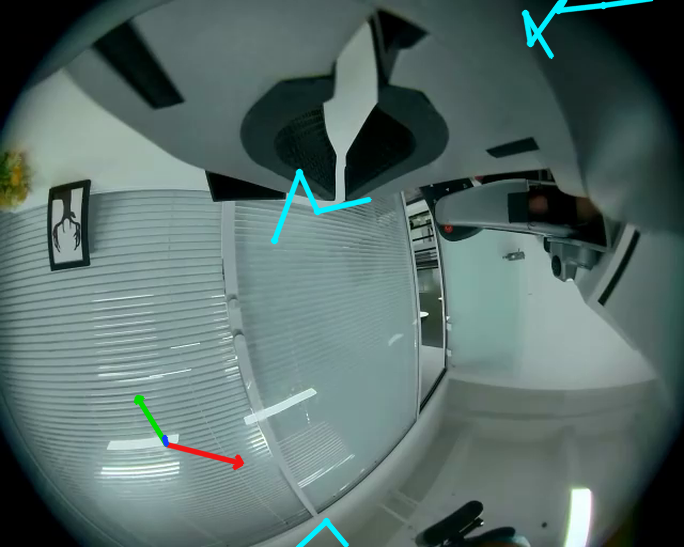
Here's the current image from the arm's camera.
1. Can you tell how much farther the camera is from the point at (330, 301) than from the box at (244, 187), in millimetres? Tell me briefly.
395 mm more distance.
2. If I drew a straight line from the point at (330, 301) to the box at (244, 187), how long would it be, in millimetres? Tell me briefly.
Looks like 492 mm.
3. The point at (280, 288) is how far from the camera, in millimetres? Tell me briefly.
About 510 mm.
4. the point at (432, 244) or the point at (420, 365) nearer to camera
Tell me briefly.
Going with the point at (420, 365).
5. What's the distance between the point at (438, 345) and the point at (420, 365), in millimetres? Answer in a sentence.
I get 1016 mm.
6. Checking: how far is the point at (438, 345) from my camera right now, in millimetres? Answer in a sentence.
The depth is 1868 mm.
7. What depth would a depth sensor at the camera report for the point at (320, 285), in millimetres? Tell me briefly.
Somewhere near 613 mm.
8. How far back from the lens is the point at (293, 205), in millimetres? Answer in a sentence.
That's 563 mm.
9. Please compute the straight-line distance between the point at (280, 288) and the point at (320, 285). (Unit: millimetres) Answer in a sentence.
They're about 157 mm apart.
